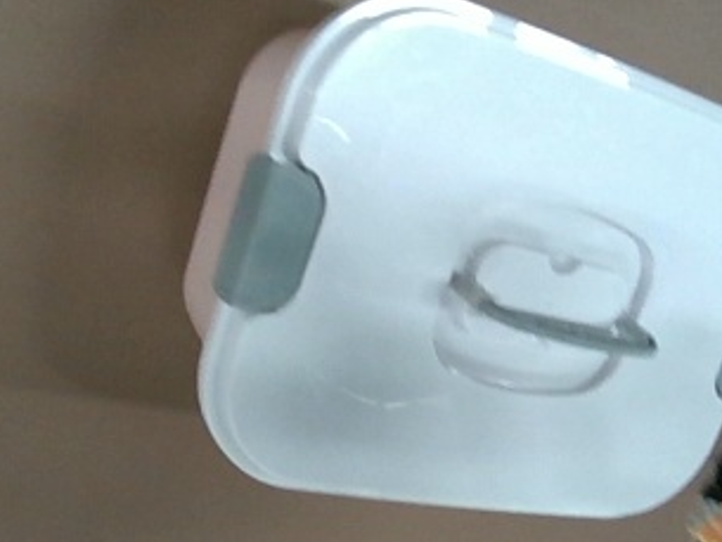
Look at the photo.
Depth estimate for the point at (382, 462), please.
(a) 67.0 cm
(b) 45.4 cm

(b) 45.4 cm

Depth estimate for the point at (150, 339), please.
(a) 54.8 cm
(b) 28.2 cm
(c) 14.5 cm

(a) 54.8 cm

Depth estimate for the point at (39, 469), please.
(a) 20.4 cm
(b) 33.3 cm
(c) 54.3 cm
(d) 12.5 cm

(c) 54.3 cm

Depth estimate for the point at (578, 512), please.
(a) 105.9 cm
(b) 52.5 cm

(b) 52.5 cm

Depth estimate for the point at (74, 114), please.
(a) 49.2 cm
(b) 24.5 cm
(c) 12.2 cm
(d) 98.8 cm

(a) 49.2 cm

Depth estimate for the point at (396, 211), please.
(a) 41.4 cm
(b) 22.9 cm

(a) 41.4 cm

